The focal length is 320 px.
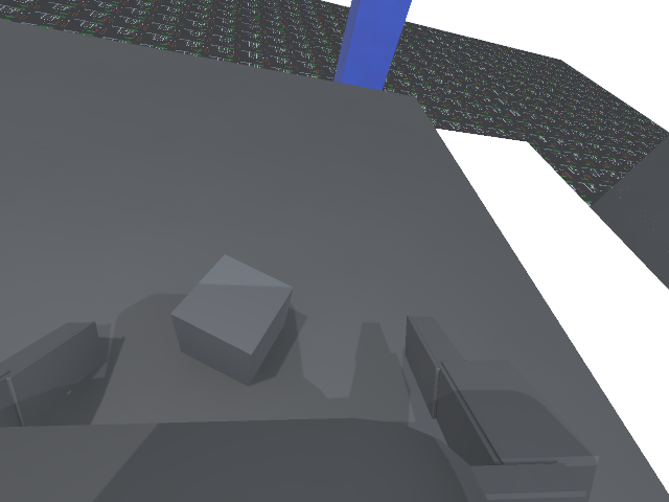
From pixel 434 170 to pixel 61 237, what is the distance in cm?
24.5

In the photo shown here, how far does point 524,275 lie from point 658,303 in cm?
10.6

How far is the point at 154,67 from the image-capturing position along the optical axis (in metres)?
0.269

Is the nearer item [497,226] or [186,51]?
[497,226]

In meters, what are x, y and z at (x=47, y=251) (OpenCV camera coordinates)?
(-0.126, 0.000, 0.143)

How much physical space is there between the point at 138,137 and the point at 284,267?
0.439 ft

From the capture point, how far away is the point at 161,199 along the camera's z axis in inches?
7.00

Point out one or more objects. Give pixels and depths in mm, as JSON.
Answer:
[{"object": "block", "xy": [232, 318], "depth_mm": 111}]

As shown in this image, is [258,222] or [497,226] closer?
[258,222]

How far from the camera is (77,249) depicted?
0.147m

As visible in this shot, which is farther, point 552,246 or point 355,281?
point 552,246

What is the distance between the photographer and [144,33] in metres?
2.101

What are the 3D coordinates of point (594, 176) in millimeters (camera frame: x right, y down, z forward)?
(1845, -531, 2305)

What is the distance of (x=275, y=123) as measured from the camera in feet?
0.840

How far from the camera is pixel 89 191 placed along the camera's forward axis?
170 millimetres

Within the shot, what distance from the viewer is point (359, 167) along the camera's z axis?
0.243 metres

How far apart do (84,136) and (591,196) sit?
2628 millimetres

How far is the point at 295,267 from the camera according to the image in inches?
6.65
